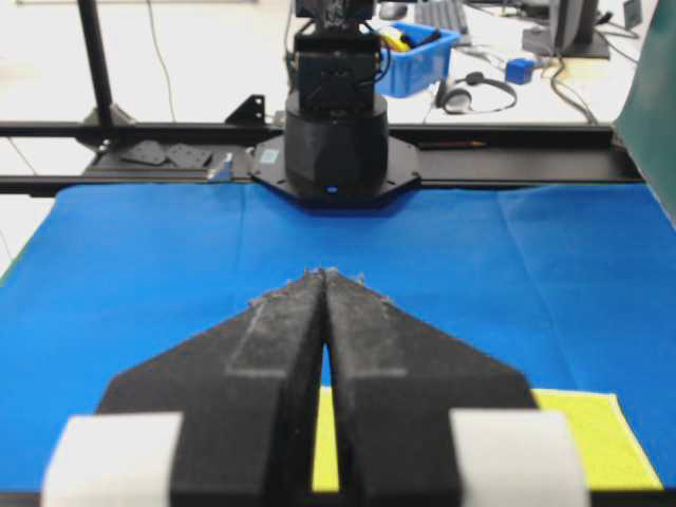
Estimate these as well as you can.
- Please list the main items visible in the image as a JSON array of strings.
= ["black gripper fingers", "blue cloth", "yellow cloth", "black robot base", "black metal frame", "blue plastic basket", "headset", "keyboard"]
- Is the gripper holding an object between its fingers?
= No, it is not.
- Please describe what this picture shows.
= The picture shows a black gripper above a table covered with a blue cloth, on which a yellow piece of cloth lies, with a black robot base, a blue basket and a headset in the background.
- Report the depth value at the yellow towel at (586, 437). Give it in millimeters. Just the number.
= 504
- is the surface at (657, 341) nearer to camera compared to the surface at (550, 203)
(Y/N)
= Y.
